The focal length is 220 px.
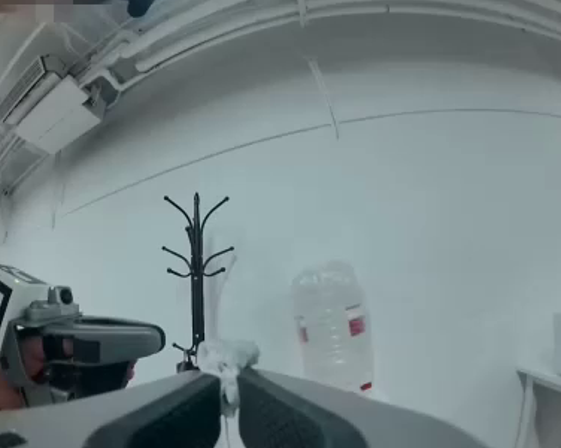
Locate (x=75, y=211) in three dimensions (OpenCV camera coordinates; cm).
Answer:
(-187.9, -18.9, 157.3)

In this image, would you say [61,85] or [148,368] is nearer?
[148,368]

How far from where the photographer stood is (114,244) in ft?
4.388

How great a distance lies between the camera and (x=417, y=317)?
0.926 m

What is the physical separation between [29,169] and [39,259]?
1595 mm

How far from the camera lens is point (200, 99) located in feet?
5.350

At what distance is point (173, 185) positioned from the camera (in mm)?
1394

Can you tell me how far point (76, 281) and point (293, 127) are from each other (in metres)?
1.981

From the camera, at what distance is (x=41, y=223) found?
1690 millimetres

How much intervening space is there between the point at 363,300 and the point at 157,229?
1.224 meters

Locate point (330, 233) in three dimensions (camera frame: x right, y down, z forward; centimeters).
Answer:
(24.2, 4.4, 111.6)

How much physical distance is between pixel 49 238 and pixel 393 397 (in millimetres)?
3042

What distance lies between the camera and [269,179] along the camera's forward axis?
50.13 inches

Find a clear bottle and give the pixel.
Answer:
[331, 323]

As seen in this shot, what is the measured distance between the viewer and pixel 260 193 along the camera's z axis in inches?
49.39

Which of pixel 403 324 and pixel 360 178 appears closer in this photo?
pixel 403 324

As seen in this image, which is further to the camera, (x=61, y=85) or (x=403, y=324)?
(x=61, y=85)

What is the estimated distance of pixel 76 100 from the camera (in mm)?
1347
